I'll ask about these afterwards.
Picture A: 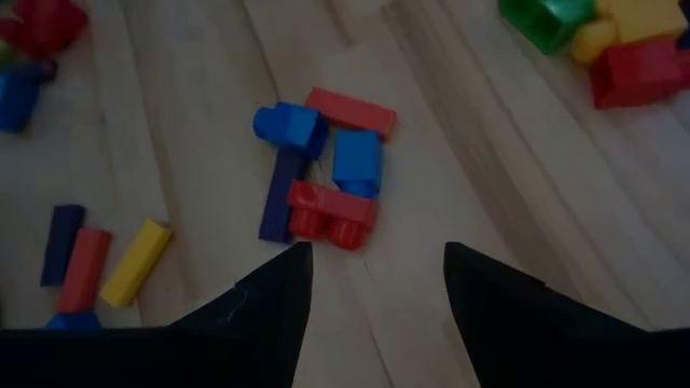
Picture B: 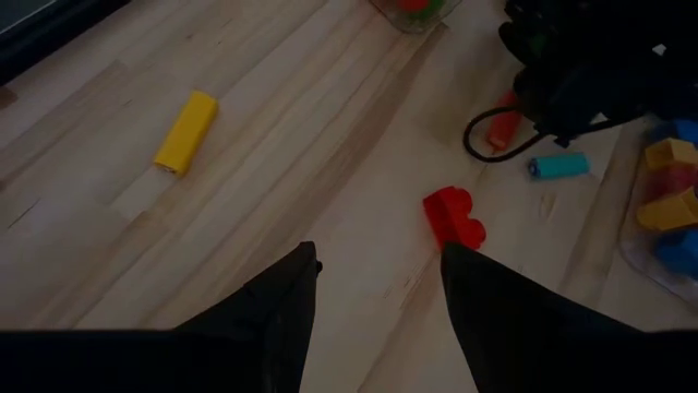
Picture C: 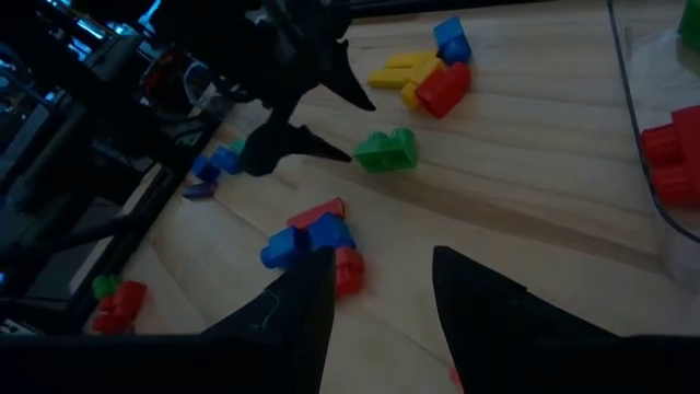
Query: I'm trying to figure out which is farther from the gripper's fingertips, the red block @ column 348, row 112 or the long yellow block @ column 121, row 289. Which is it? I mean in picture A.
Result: long yellow block
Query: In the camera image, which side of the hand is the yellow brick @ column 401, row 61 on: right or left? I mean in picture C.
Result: right
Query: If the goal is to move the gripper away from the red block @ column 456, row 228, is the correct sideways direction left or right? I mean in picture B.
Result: left
